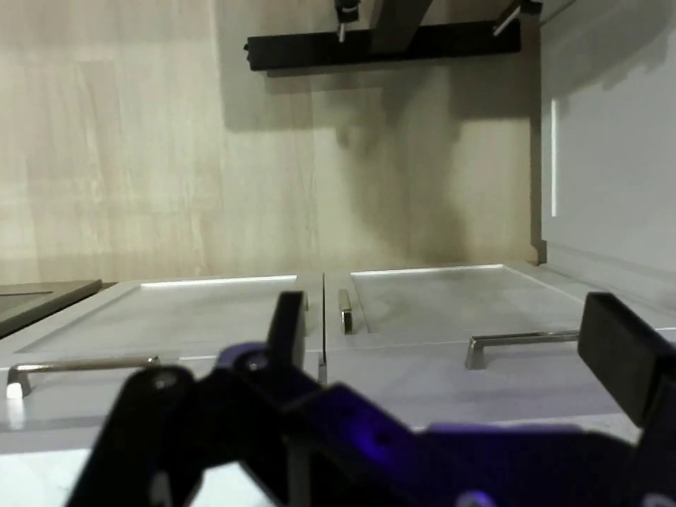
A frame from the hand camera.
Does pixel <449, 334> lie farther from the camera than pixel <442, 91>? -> No.
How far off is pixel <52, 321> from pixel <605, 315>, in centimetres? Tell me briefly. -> Somewhere around 84.1cm.
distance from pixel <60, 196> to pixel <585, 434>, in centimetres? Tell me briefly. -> Around 142.4cm.
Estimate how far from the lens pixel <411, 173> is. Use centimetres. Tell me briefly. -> Around 128.0cm.
